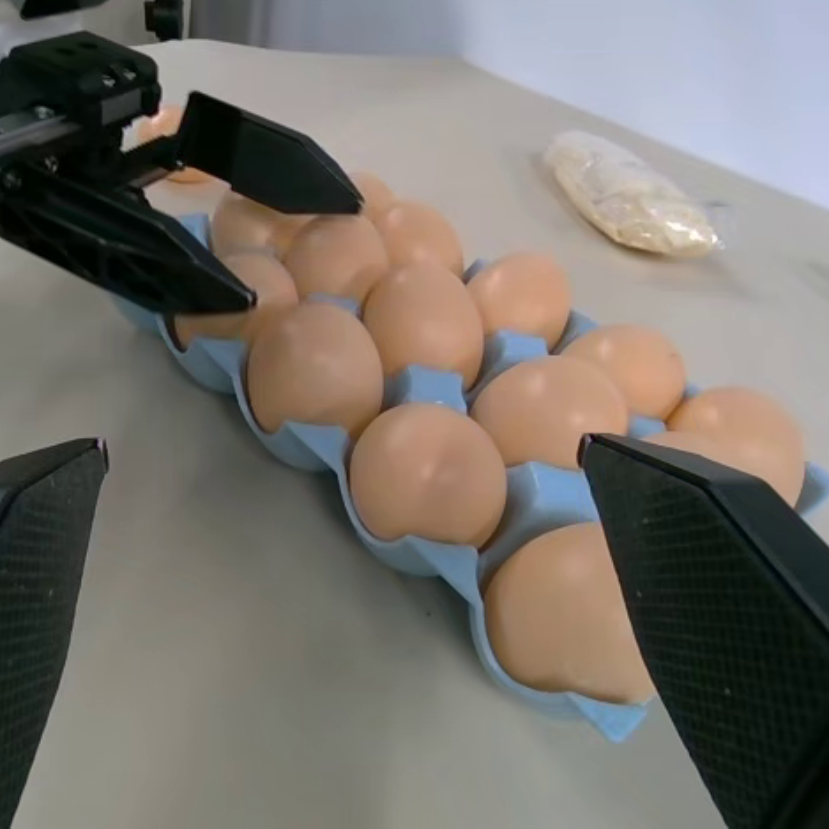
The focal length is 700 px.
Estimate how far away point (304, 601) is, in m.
0.191
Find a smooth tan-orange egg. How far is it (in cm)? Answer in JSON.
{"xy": [559, 626], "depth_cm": 16.6}
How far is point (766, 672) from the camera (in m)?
0.064
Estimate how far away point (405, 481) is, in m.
0.178
